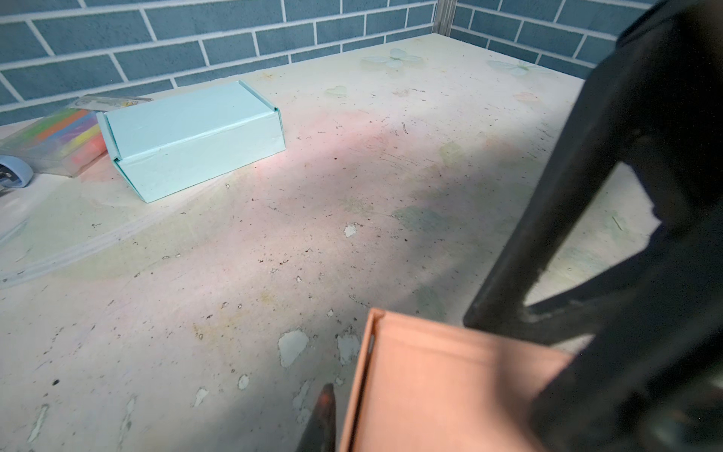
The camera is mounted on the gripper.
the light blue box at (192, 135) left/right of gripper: left
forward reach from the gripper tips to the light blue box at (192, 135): 19.5 cm
